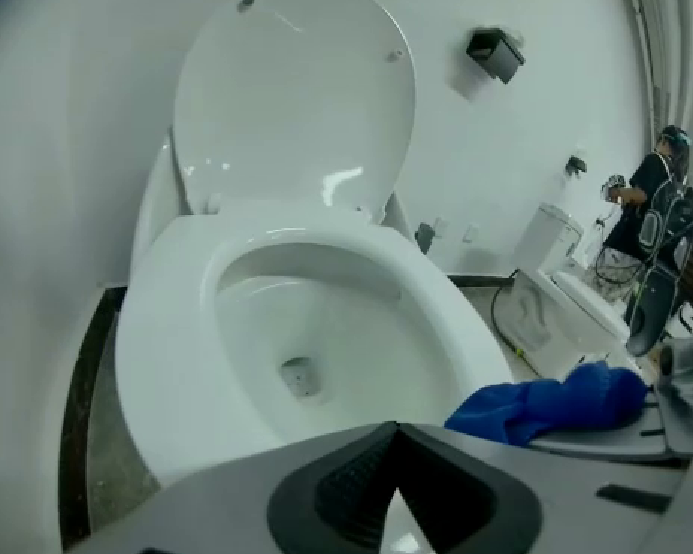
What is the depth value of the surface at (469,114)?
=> around 673mm
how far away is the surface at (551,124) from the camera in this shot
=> around 772mm
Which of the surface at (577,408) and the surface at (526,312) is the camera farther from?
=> the surface at (526,312)
